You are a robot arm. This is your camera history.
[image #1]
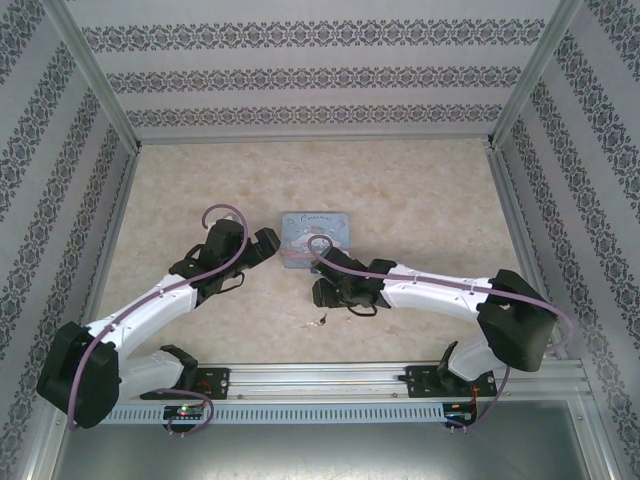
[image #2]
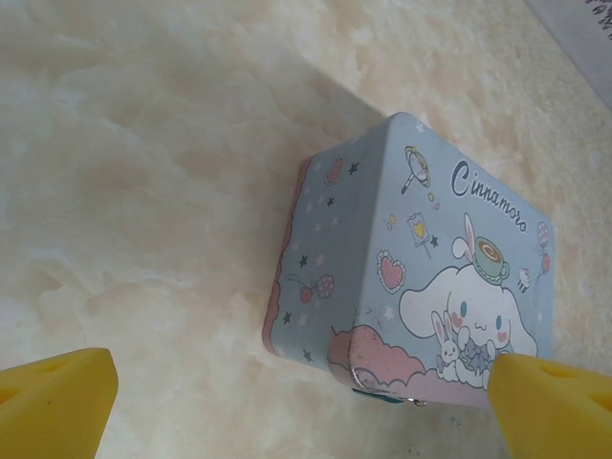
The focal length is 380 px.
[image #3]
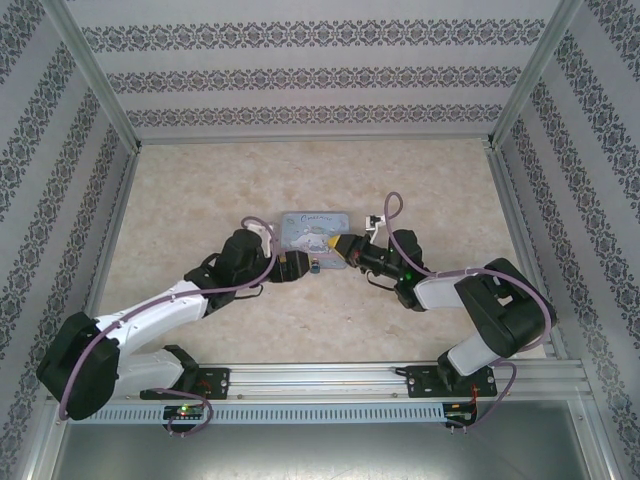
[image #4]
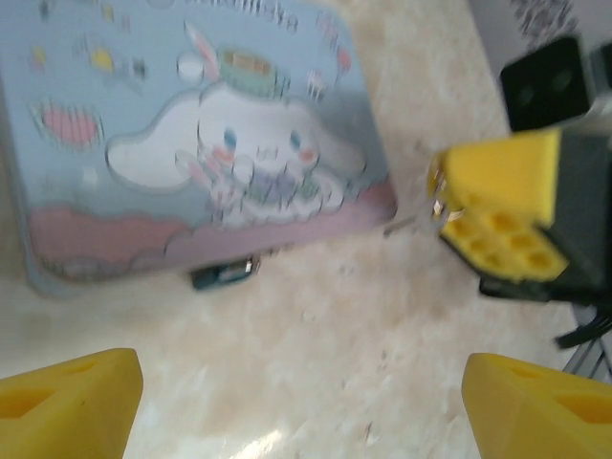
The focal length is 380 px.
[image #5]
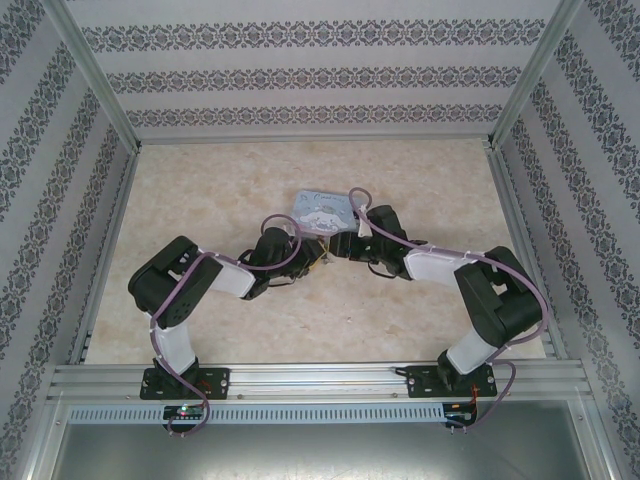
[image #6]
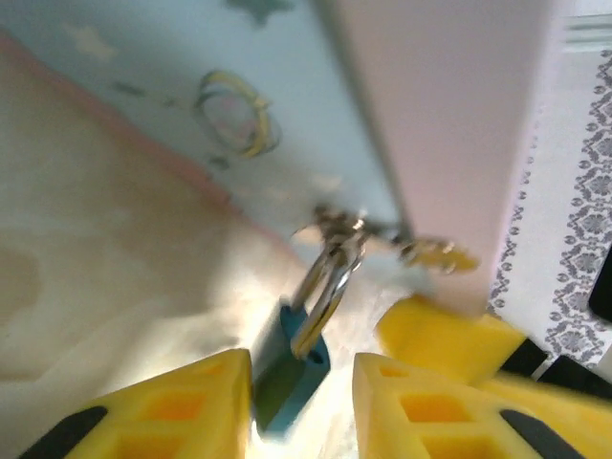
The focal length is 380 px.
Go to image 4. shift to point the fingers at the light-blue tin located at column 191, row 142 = 42 mm to the left and 40 mm up
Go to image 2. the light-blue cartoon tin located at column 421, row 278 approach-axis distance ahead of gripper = 79 mm
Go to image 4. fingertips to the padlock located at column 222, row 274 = 103 mm
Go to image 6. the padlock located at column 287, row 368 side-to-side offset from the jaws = 4 mm to the left
